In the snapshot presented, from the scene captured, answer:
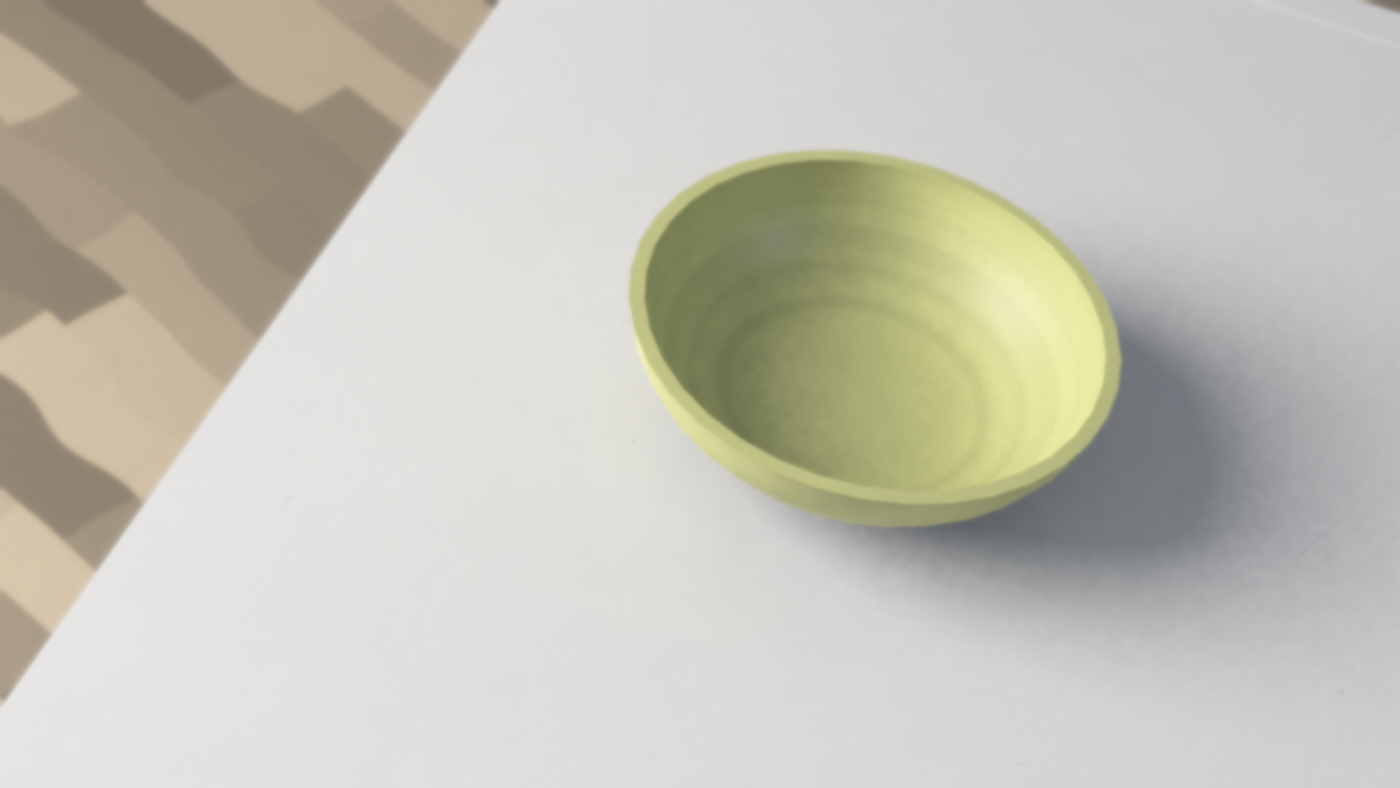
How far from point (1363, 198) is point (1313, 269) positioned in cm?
3.1

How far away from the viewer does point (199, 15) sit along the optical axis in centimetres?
131.4

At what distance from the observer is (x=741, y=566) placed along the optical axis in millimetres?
427

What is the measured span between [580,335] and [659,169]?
0.182 ft

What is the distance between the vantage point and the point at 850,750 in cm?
40.2

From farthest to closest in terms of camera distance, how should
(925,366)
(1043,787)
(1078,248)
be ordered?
(1078,248), (925,366), (1043,787)

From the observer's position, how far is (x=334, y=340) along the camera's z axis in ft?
1.481

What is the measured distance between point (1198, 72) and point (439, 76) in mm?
806

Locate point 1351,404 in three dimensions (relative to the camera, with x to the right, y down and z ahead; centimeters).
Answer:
(13.6, 0.2, 48.1)

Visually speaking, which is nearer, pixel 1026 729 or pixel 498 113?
pixel 1026 729

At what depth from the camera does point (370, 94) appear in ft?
4.226

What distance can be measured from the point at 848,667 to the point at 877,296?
0.092 metres

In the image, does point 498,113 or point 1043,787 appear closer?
point 1043,787

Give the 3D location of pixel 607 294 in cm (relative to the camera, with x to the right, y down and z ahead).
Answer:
(-1.9, -2.0, 47.1)

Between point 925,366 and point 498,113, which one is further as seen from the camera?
point 498,113

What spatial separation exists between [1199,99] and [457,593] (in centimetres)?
23.4

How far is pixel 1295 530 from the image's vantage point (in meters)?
0.454

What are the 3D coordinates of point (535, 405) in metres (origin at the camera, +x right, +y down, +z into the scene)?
(-0.032, 0.002, 0.447)

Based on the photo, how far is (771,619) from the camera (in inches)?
16.50

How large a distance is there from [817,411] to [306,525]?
10.2cm

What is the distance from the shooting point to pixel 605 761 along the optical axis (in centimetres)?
39.3

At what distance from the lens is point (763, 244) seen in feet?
1.541

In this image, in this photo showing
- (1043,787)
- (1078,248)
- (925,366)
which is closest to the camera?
(1043,787)
